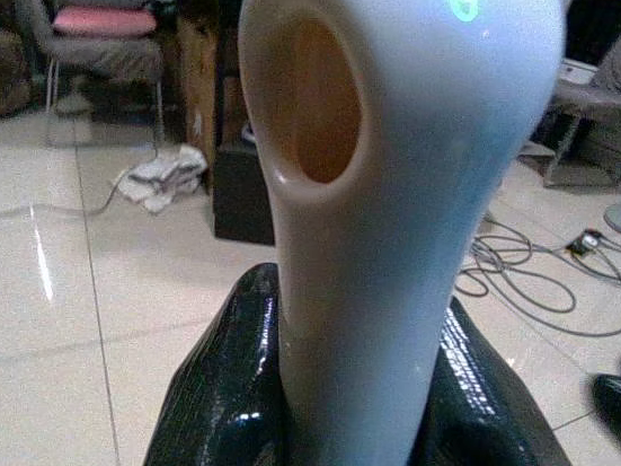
Question: What distance separates the surface at (431, 406) from the camera?
A. 11.1 cm
B. 6.0 cm
Answer: B

Question: What distance separates the surface at (391, 18) from the camera?
A. 10.2 cm
B. 18.3 cm
C. 32.6 cm
D. 5.7 cm
Answer: D

Question: What distance separates the surface at (67, 325) from the camera?
A. 97.9 cm
B. 184.1 cm
C. 27.7 cm
D. 52.0 cm
Answer: A

Question: What distance separates the surface at (420, 412) from the camera?
A. 1.4 cm
B. 2.9 cm
C. 0.7 cm
D. 6.1 cm
Answer: D

Question: What distance separates the surface at (144, 186) from the camera?
A. 148.6 cm
B. 256.6 cm
Answer: A

